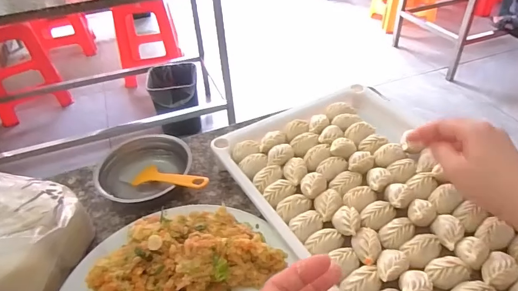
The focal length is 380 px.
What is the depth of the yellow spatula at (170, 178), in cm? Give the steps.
Opposite edges: (135, 176), (209, 180)
Real size ≈ 9.2 cm
Size in pixels = sqrt((209 - 135)^2 + (180 - 176)^2) = 74 px
Distance from the camera = focal length * real size / size in pixels = 380 * 9.2 / 74 = 47.2 cm
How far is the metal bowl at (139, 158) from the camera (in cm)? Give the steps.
Opposite edges: (94, 185), (191, 152)
Real size ≈ 13.6 cm
Size in pixels = sqrt((191 - 94)^2 + (185 - 152)^2) = 102 px
Distance from the camera = focal length * real size / size in pixels = 380 * 13.6 / 102 = 50.7 cm
